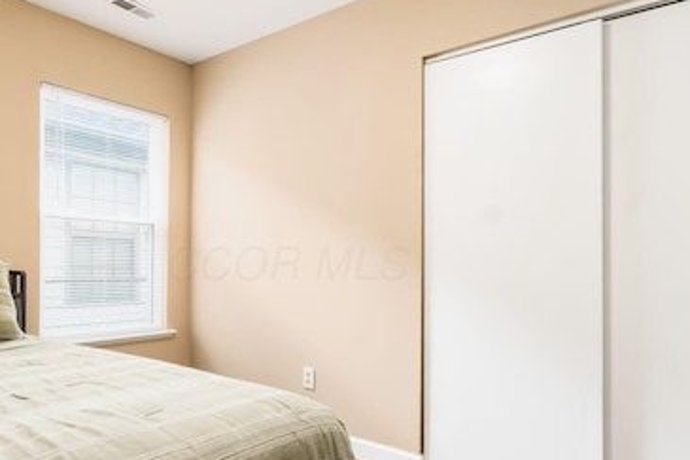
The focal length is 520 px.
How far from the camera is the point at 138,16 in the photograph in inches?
118

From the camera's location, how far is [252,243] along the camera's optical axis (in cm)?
330

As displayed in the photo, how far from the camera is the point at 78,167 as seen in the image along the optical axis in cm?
308

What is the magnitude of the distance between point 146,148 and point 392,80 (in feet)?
5.84

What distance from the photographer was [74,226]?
3051mm

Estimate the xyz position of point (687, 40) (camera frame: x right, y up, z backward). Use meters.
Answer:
(1.26, 0.70, -2.15)

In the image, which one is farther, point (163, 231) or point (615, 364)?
point (163, 231)

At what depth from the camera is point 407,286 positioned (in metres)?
2.69

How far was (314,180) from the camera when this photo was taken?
304cm

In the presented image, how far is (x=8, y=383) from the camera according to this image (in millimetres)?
1428

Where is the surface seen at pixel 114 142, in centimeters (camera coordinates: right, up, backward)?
(-153, 57, -328)

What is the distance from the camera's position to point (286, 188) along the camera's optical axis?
3156 millimetres

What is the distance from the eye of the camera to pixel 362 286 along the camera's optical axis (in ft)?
9.35

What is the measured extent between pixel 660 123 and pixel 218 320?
264 cm

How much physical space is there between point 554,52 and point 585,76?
177 millimetres

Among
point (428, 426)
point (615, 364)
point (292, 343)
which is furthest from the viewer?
point (292, 343)

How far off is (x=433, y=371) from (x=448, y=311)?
32 cm

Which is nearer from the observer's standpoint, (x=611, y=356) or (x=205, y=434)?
(x=205, y=434)

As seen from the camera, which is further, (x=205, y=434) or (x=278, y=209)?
(x=278, y=209)

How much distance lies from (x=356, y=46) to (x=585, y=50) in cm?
115

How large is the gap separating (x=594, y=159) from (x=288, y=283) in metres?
1.73

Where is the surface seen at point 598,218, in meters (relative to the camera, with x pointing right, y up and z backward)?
(1.00, 0.04, -2.23)

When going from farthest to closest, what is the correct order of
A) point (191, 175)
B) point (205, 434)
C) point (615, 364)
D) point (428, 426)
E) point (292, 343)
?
point (191, 175) → point (292, 343) → point (428, 426) → point (615, 364) → point (205, 434)
